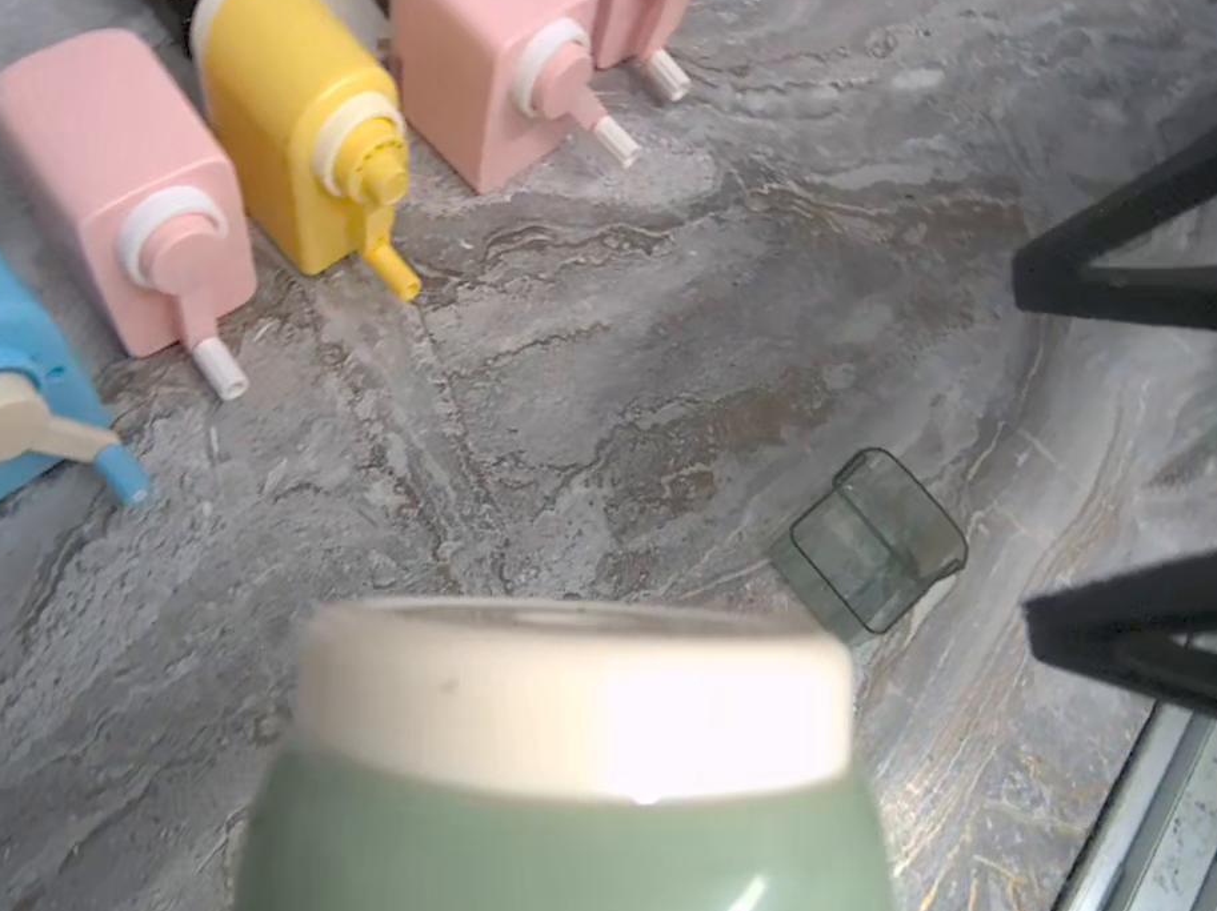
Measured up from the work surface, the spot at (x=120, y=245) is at 63 mm.
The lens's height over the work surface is 311 mm.
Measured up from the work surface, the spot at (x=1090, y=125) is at 0 mm.
